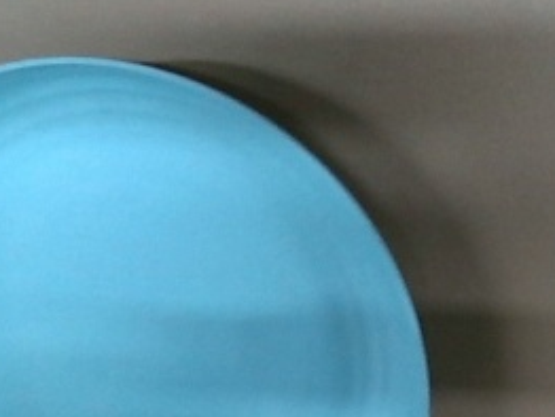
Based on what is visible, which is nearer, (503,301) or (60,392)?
(503,301)

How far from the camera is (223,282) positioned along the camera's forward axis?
271mm

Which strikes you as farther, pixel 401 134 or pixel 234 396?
pixel 234 396

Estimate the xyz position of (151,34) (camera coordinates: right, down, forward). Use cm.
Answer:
(-3.7, -5.3, 25.7)

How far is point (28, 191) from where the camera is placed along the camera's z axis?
0.282 meters

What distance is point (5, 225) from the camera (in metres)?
0.288

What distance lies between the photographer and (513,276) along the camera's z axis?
0.243 meters

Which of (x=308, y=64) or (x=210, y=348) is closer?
(x=308, y=64)

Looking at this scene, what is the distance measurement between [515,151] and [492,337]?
0.197 feet

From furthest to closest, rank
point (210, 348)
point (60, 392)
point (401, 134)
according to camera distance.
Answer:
point (60, 392)
point (210, 348)
point (401, 134)

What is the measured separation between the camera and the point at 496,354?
25.1cm

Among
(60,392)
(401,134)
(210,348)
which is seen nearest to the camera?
(401,134)

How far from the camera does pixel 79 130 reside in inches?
10.63

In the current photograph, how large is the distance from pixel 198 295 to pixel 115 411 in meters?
0.056

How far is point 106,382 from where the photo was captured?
0.965ft

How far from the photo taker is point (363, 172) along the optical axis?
0.816 ft

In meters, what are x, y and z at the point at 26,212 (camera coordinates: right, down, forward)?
(-0.080, 0.001, 0.285)

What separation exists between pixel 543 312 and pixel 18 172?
6.82 inches

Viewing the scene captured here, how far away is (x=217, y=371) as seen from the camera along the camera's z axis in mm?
280

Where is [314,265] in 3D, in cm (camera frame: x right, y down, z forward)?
(1.2, 1.8, 25.9)

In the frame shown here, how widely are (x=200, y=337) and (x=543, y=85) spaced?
0.138 metres

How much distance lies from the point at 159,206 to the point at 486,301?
0.107m

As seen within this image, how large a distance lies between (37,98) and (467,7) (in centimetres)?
13.5
